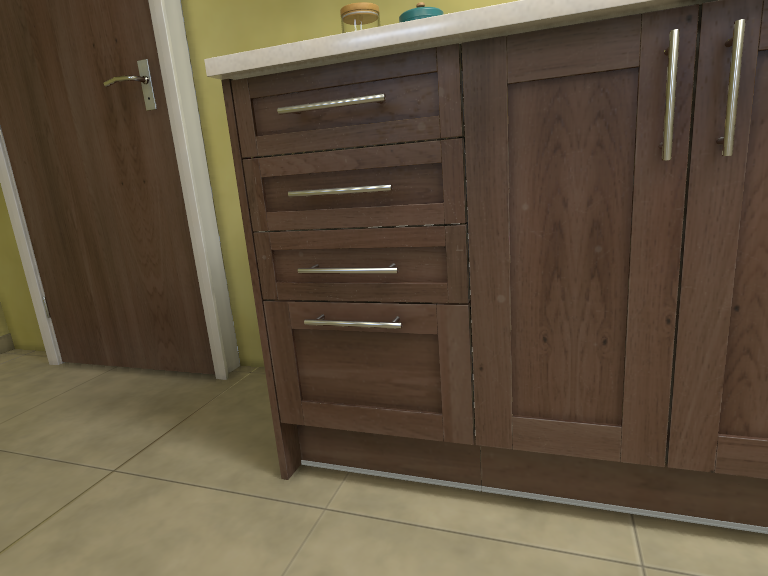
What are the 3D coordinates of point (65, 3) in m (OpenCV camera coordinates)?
(-1.030, -0.920, 1.545)

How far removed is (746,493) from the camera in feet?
2.815

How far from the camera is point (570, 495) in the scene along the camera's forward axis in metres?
0.970

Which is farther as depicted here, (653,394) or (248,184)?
(248,184)

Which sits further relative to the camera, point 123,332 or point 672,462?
point 123,332

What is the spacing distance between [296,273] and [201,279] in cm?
79.4

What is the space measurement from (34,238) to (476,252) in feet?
6.074

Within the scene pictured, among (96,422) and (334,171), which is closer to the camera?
(334,171)

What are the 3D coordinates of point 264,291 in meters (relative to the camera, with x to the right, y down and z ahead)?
(-0.252, 0.007, 1.007)

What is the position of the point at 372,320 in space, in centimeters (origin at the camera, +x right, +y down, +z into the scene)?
(-2.3, 6.4, 94.1)

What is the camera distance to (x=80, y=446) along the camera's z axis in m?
1.347

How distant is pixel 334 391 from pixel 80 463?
775 millimetres

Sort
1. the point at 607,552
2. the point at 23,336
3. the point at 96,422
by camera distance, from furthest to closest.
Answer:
the point at 23,336 > the point at 96,422 > the point at 607,552

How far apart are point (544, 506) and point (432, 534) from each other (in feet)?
0.789

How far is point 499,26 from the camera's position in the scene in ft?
2.304

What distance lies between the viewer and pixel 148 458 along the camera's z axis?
1.260 metres

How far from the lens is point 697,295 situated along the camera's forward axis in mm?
744

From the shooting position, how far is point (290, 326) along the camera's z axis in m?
1.008

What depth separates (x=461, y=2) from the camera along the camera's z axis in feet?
4.157

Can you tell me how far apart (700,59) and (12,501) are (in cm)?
162.1

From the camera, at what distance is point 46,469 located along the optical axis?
124.8 centimetres

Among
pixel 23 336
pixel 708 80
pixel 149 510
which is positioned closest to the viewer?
pixel 708 80

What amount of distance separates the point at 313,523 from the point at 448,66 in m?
0.901
